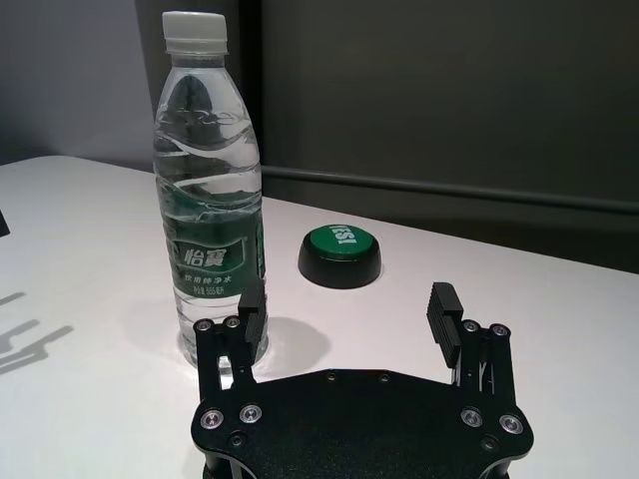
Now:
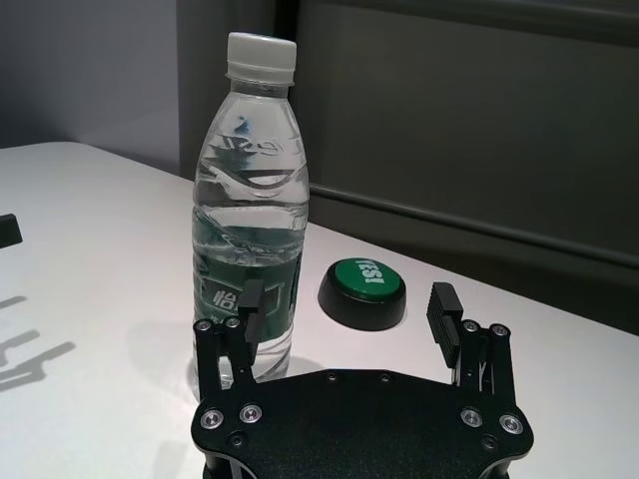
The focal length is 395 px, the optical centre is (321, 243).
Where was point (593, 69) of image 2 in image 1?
[550, 24]
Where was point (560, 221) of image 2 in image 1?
[537, 177]
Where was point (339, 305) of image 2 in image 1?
[316, 268]
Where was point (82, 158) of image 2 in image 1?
[65, 167]
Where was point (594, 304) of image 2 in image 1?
[580, 255]
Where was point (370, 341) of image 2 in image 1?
[349, 300]
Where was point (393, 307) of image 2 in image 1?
[369, 264]
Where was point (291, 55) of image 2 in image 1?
[220, 26]
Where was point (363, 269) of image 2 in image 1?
[336, 233]
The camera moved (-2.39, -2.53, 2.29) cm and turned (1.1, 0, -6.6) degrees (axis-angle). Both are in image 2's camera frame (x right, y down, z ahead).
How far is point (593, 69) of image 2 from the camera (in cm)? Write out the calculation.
Match in image 1: (550, 24)
Lens distortion: small
With the camera's turn undone = (550, 24) rotated by (-1.1, 0, 6.6) degrees = (571, 61)
Shift in x = 571 − 593 = -22 px
Pixels from centre = 571 − 321 = 250 px
Depth = (focal length × move right − pixels from centre × move ahead) / shift = (395 × (-2.39) − 250 × 2.29) / (-22) = (-944.05 − 572.5) / (-22) = -1516.55 / (-22) = 68.9 cm
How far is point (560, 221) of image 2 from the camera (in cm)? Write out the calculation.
Match in image 1: (537, 177)
Lens distortion: small
With the camera's turn undone = (537, 177) rotated by (-1.1, 0, 6.6) degrees = (542, 210)
Shift in x = 542 − 560 = -18 px
Pixels from centre = 542 − 321 = 221 px
Depth = (focal length × move right − pixels from centre × move ahead) / shift = (395 × (-2.39) − 221 × 2.29) / (-18) = (-944.05 − 506.09) / (-18) = -1450.14 / (-18) = 80.6 cm
